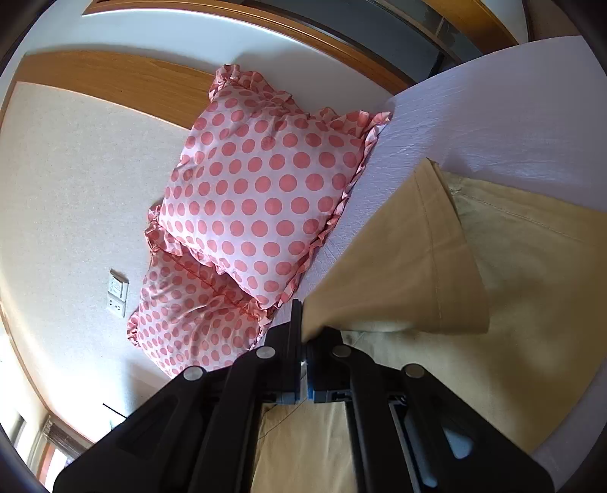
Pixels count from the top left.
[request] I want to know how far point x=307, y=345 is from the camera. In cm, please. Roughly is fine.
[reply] approx. 9 cm
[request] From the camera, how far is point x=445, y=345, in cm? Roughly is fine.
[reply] approx. 11 cm
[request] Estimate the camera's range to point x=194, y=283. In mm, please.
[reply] approx. 547 mm
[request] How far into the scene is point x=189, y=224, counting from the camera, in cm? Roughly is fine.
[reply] approx. 43 cm
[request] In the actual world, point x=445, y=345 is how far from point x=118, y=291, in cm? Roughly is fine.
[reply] approx. 85 cm
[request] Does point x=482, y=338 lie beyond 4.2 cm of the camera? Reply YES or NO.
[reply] YES
